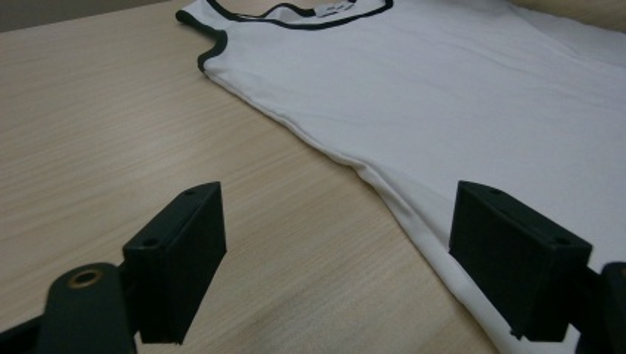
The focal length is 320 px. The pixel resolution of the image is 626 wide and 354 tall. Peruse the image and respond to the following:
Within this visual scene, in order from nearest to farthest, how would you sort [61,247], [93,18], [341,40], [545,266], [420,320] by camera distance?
[545,266] → [420,320] → [61,247] → [341,40] → [93,18]

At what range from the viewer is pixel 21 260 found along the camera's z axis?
5.61 inches

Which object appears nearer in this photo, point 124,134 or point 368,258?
point 368,258

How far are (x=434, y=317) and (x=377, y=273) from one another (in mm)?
27

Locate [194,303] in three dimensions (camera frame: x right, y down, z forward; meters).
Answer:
(-0.029, 0.031, 0.078)

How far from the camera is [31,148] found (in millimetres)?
201

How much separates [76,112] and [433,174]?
24.8cm

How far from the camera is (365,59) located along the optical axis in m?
0.28

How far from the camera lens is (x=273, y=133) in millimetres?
207

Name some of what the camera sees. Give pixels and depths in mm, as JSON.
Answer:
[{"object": "table", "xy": [111, 133], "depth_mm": 211}]

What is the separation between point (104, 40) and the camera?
1.090ft

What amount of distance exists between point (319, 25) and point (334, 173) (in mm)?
224

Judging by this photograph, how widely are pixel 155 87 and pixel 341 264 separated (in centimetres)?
21.1

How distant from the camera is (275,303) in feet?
0.41

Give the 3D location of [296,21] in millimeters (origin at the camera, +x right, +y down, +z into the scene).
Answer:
(-19, -176, 360)

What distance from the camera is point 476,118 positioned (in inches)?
8.21

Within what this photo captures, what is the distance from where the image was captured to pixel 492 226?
80mm
